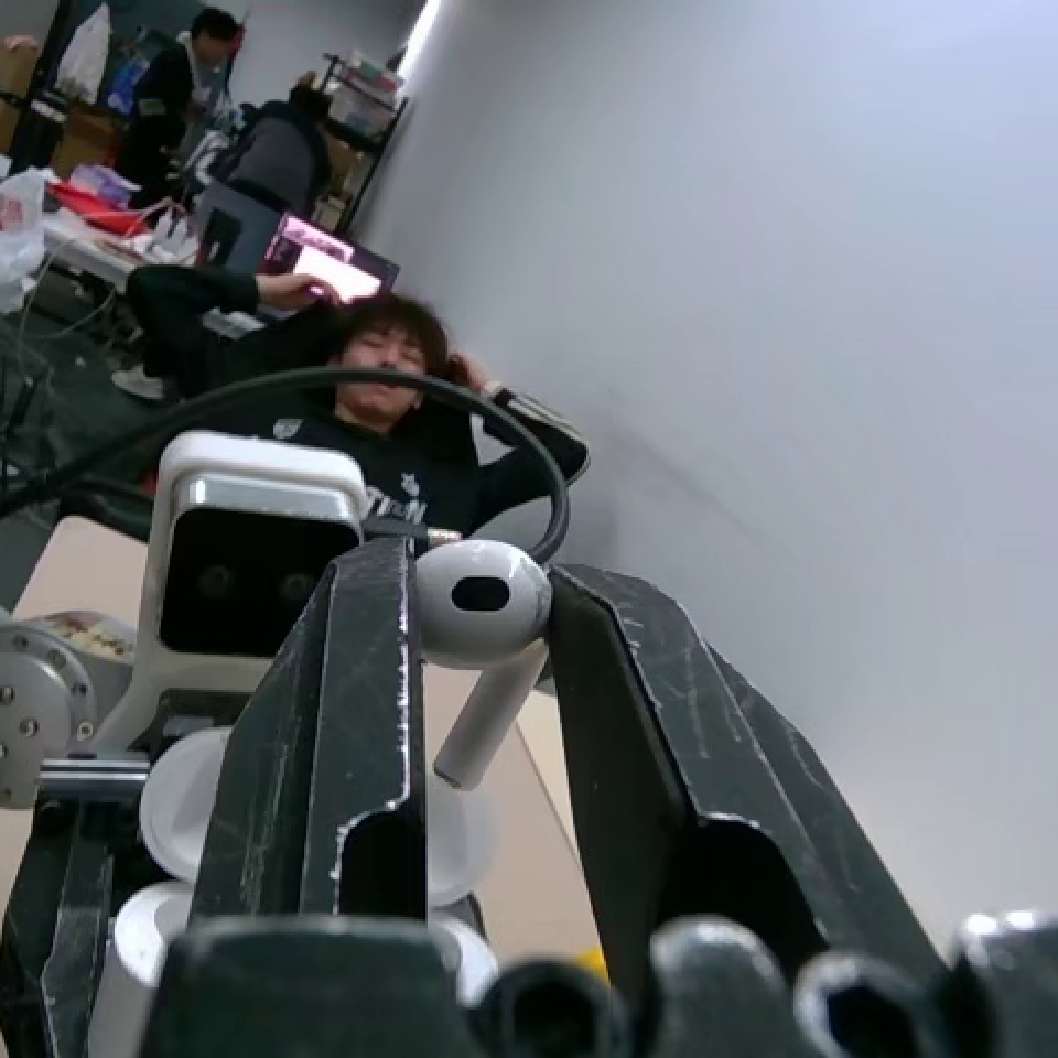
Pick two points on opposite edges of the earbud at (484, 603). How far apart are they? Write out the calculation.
Actual span ≈ 1.5 cm
Edge pixels: (484, 541), (484, 666)
Span in the image = 666 - 541 = 125 px
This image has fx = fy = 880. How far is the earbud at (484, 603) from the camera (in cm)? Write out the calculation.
Distance = focal length · actual span / span in the image = 880 · 1.5 / 125 = 10.6 cm
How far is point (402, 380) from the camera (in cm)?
28.2
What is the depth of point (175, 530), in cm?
17.2
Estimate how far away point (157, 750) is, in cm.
19.6
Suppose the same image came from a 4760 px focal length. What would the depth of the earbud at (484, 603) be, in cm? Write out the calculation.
Distance = focal length · actual span / span in the image = 4760 · 1.5 / 125 = 57.1 cm
